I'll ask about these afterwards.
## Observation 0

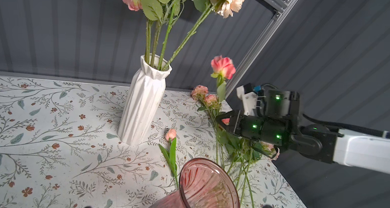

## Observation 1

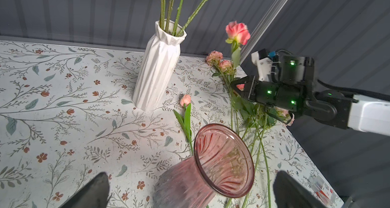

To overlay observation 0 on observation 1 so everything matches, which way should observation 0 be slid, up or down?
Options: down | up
up
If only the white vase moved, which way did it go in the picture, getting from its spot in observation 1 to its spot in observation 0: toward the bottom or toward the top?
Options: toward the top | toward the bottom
toward the bottom
